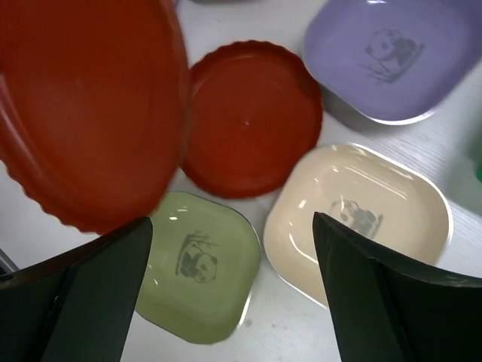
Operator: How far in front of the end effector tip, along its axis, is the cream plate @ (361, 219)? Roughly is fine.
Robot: 8cm
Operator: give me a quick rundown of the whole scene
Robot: Several colored plates are spread on a pale surface: two round red ones with wavy rims, plus squarish purple, cream and green ones with panda prints. One red plate at the upper left is blurry and looks closer to the camera. Two dark gripper fingers come in from the bottom, and part of a green object shows at the right edge.
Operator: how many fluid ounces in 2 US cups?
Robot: 2 US cups is 16 US fluid ounces.
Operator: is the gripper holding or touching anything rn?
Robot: Nothing is visible in the gap between the jaws, though the blurry red plate overlaps the left jaw tip in view and I can't tell whether they touch.
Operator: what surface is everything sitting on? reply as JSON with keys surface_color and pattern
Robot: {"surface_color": "white or light grey", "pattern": "plain"}
